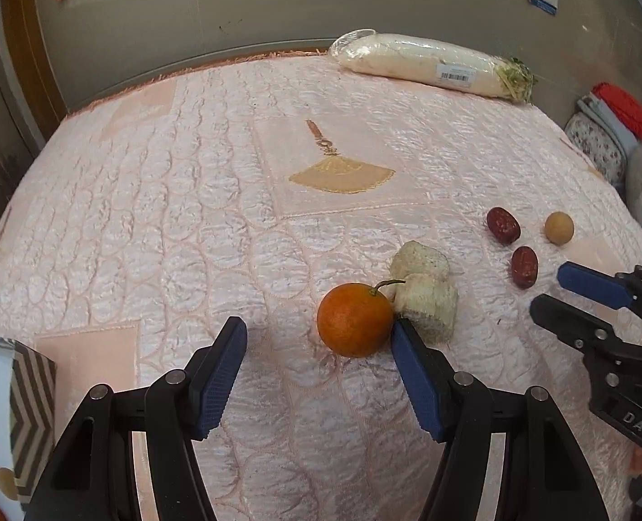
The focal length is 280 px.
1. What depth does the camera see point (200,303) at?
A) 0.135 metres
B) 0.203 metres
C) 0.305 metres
A
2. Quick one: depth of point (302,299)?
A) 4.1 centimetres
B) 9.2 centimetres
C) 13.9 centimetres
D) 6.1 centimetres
C
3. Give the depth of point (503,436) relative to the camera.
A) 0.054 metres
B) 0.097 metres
B
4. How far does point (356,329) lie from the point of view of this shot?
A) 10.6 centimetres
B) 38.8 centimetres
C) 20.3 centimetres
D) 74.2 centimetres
A
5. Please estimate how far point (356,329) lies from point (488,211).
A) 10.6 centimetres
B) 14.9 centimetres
B
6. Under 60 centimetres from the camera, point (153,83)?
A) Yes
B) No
A
